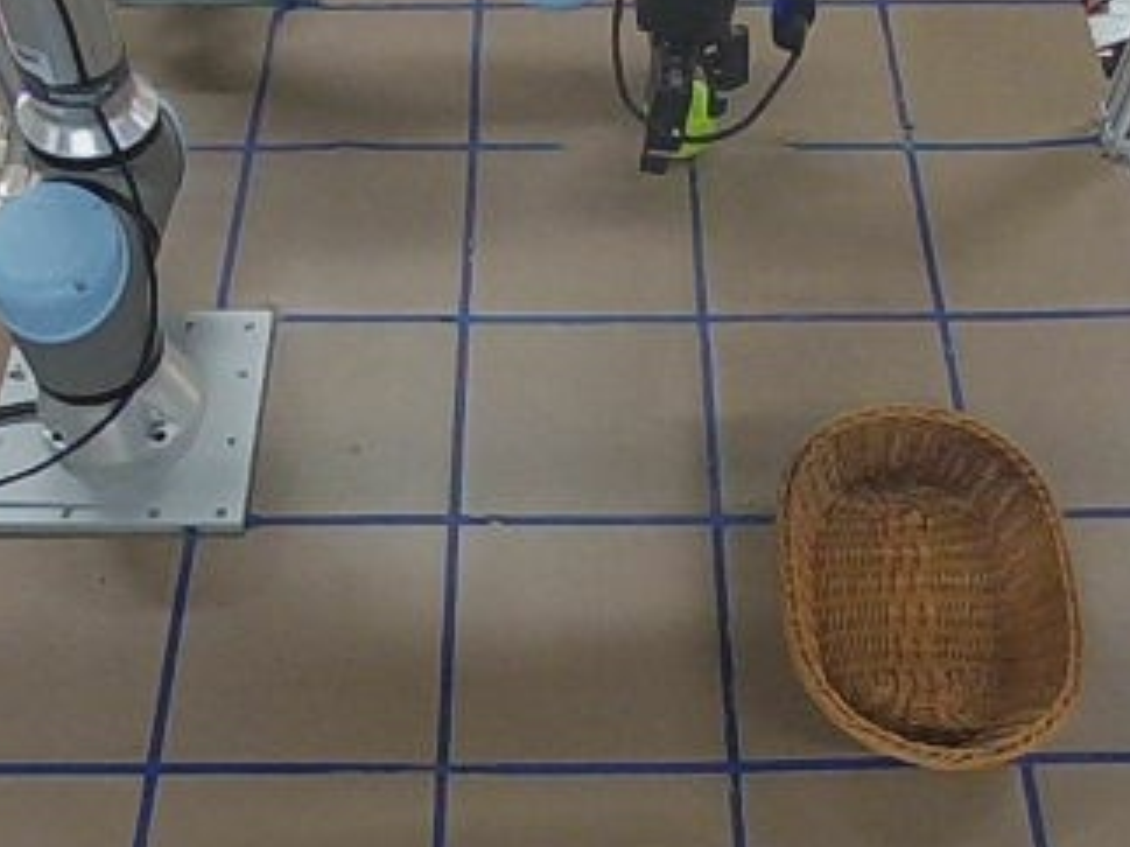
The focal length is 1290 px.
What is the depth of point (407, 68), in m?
1.494
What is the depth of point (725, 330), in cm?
129.3
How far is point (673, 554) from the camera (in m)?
1.162
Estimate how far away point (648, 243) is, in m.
1.352
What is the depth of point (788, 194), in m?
1.389
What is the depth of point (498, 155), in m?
1.412
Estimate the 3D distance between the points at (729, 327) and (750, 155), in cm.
24.6
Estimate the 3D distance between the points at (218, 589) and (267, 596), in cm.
4.5
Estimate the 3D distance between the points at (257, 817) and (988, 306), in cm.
86.1
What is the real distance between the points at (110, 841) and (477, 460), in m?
0.465
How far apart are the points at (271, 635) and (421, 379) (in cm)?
30.3
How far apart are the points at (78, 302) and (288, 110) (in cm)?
53.4
